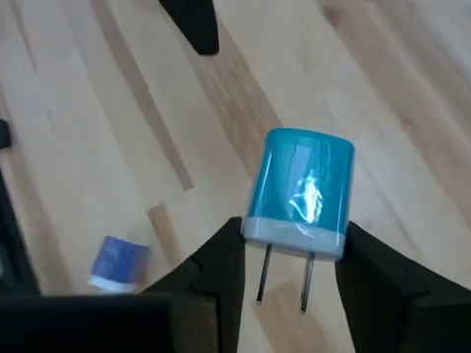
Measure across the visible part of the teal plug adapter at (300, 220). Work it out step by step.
True size: about 2.6 cm
Edge pixels: (247, 210), (346, 229)
Size in pixels = sqrt((346 - 247)^2 + (229 - 210)^2) = 101 px
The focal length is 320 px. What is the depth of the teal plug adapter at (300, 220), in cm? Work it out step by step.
Depth = focal length * true size / size in pixels = 320 * 2.6 / 101 = 8.2 cm
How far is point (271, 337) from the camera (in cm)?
23.0
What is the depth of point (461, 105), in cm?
27.1
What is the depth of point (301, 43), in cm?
29.0
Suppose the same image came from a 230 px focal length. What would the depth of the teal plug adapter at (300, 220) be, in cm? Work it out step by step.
Depth = focal length * true size / size in pixels = 230 * 2.6 / 101 = 5.9 cm
